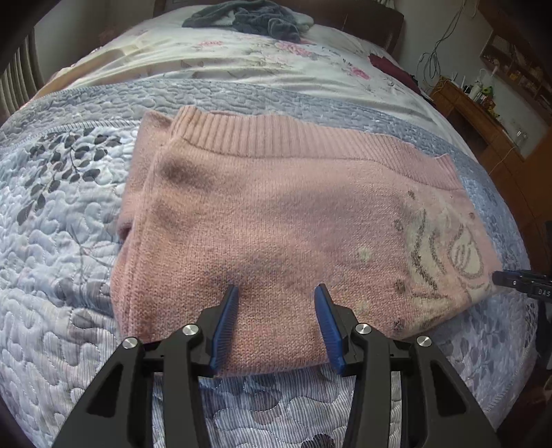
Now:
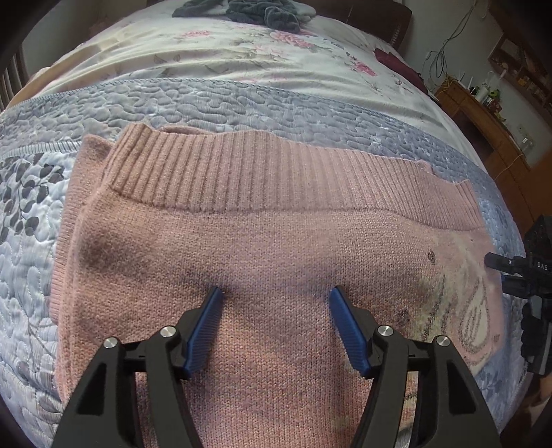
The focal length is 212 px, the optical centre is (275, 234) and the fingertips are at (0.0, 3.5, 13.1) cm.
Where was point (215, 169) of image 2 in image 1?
[253, 135]
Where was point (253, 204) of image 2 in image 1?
[283, 154]
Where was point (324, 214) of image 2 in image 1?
[331, 160]
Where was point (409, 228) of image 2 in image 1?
[392, 173]
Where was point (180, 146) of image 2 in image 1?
[226, 122]
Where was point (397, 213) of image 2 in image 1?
[381, 163]
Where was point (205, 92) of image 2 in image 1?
[232, 92]
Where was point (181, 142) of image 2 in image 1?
[226, 120]
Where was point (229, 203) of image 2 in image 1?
[267, 153]
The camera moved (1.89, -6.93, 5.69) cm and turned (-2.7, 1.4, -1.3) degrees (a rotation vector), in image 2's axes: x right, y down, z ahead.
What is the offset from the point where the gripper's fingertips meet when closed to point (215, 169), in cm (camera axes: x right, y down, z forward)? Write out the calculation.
In image 1: (253, 135)
Lens distortion: too large to triangulate
Depth by eye ≈ 14.6 cm
Right of the camera ≈ -4.4 cm
Down from the camera ≈ -4.8 cm
From the fingertips = (right, down, depth) − fingertips = (-4.4, -4.8, 14.6) − (0.0, 3.5, 13.1) = (-4.4, -8.3, 1.5) cm
Would closing now pinch that exact spot? no
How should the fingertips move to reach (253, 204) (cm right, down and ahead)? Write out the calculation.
In image 1: (283, 154)
Lens distortion: too large to triangulate
Depth by eye ≈ 14.0 cm
Right of the camera = (x − centre x) × depth / focal length = (253 − 275) × 14.0 / 212 = -1.5 cm
Down from the camera = (y − centre y) × depth / focal length = (204 − 234) × 14.0 / 212 = -2.0 cm
From the fingertips = (right, down, depth) − fingertips = (-1.5, -2.0, 14.0) − (0.0, 3.5, 13.1) = (-1.5, -5.5, 0.9) cm
Would closing now pinch that exact spot? no
